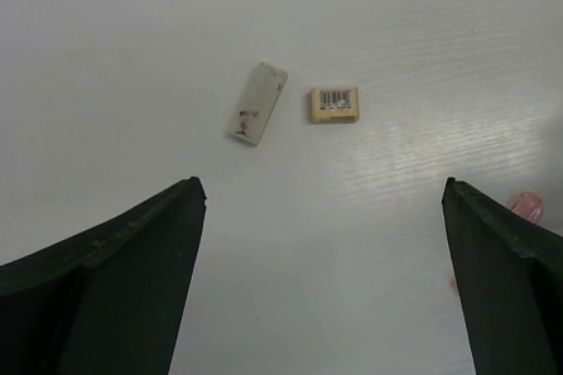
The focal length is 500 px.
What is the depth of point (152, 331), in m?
0.110
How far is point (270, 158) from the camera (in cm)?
33.6
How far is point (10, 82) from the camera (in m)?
0.327
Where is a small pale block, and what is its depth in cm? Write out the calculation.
Pixel: (259, 97)
Edge pixels: (241, 139), (273, 67)
Size in the image = √((273 - 241)² + (139 - 67)²) = 79 px
Physical size ≈ 5.4 cm
Distance from the camera = focal length × physical size / size in the image = 500 × 5.4 / 79 = 34.2 cm
